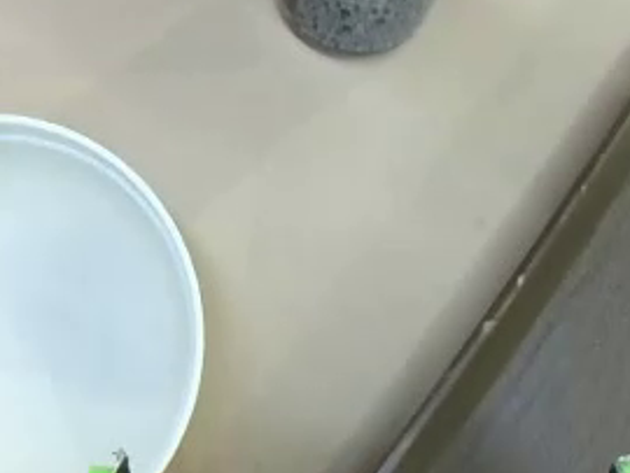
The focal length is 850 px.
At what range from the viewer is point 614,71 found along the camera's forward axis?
275 mm

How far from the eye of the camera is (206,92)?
0.26 metres

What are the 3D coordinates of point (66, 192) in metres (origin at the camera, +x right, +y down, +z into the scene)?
(-0.073, -0.013, 0.240)

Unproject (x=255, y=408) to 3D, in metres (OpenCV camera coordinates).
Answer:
(-0.018, 0.051, 0.248)

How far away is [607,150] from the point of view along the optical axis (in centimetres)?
24.2

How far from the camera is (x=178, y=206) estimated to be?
25.6 centimetres

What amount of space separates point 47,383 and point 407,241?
118 mm

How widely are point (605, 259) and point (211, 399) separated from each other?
131mm

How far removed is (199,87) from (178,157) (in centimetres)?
2.4

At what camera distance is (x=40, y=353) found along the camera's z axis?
24.6cm

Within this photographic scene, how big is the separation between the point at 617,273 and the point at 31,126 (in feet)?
0.60

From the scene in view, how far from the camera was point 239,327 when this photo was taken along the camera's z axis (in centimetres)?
25.1

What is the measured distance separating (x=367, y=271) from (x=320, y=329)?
0.02 meters

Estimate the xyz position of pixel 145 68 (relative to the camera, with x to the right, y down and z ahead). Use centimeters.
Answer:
(-5.4, -5.3, 26.3)

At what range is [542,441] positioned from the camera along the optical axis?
0.25 metres

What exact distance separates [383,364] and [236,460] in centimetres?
5.3

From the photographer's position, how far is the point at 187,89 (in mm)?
263

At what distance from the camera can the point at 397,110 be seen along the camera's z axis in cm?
26.6
